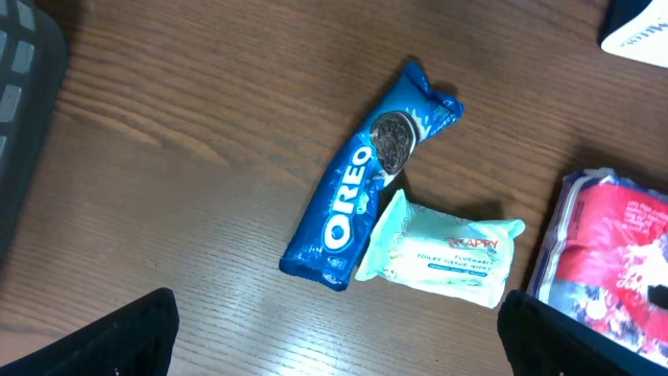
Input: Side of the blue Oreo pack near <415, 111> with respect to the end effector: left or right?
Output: right
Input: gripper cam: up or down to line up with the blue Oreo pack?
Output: up
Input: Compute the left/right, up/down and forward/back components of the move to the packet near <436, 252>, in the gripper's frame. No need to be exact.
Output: 77 mm to the right, 86 mm down and 142 mm forward
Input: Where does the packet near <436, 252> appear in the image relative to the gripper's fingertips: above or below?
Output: above
